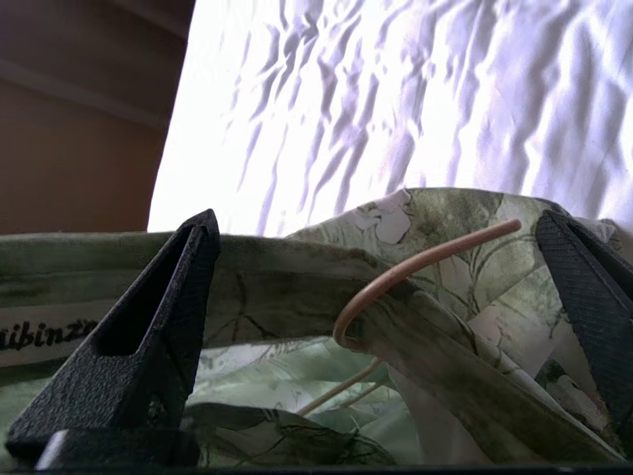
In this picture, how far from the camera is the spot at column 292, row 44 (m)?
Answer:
Around 0.581 meters
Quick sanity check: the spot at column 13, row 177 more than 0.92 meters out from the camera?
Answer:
Yep
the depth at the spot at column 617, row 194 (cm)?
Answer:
Around 30.7 centimeters
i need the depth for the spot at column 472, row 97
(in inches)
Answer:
Around 15.6 inches
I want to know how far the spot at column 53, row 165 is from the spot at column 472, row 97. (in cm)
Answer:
Around 151.7 centimeters
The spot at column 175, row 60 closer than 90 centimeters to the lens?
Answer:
Nope
